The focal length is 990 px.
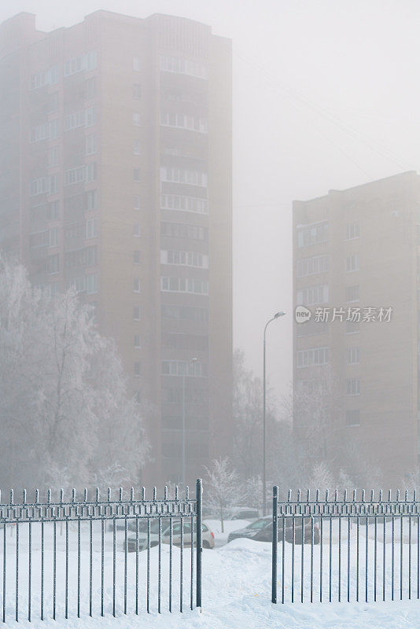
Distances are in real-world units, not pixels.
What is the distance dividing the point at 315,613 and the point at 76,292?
36781 millimetres

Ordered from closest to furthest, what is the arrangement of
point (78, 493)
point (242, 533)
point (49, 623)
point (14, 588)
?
point (49, 623) → point (14, 588) → point (242, 533) → point (78, 493)

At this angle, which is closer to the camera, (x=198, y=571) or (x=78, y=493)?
(x=198, y=571)

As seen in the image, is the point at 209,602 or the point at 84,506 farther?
the point at 209,602

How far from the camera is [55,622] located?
13.9 metres

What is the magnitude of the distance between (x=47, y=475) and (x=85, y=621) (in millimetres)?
30695

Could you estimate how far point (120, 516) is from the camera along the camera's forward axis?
14297 millimetres

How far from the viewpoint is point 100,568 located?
19281 mm

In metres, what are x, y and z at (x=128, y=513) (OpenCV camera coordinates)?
(-1.20, 2.94, 14.66)

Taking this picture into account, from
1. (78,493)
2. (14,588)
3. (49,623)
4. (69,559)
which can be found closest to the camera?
(49,623)

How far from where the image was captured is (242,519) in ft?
193

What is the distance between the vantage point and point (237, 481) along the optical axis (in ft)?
245

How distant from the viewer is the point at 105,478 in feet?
172

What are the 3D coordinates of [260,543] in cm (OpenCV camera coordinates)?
(163, 736, 3194)

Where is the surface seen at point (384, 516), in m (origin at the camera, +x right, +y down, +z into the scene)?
(2.85, 3.31, 16.25)

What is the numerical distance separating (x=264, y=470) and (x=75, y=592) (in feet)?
116

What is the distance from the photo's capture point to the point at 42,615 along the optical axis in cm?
1402

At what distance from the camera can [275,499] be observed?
15.3 meters

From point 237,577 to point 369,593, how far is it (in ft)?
12.0

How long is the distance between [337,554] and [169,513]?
12047mm

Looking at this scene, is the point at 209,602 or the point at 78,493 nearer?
the point at 209,602

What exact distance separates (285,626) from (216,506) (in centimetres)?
4593

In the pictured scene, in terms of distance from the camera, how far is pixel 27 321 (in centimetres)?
4797
